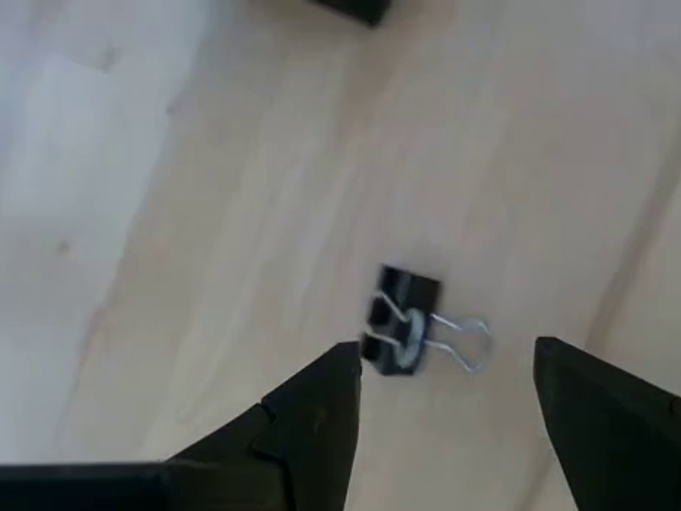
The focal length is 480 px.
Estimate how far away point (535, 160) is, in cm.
14.9
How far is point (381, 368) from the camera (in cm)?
15.3
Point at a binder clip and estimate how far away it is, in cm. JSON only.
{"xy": [404, 318], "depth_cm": 15.1}
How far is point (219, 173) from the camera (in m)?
0.195
